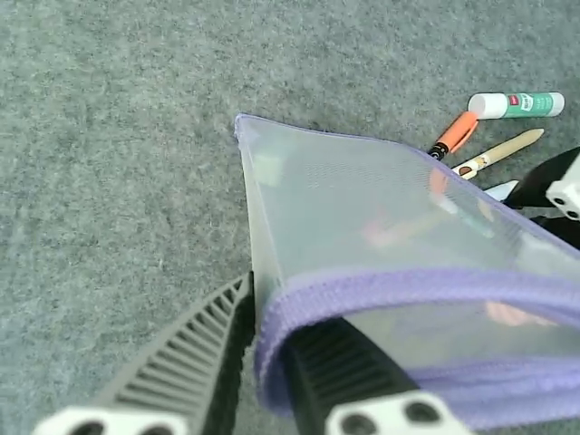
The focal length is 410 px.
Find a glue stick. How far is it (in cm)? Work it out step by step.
Position in the image: (490, 106)
Endpoints: (515, 94), (516, 117)
Size in pixels = √((516 − 515)² + (117 − 94)²) = 23 px
Real size ≈ 1.8 cm
Depth = focal length × real size ÷ size in pixels = 410 × 1.8 ÷ 23 = 32.1 cm
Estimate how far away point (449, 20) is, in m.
0.341
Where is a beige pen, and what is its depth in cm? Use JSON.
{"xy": [468, 169], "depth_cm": 31.6}
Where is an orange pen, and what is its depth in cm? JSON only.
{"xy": [458, 133], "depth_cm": 31.8}
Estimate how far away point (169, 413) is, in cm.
7.9
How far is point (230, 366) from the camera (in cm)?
10.1
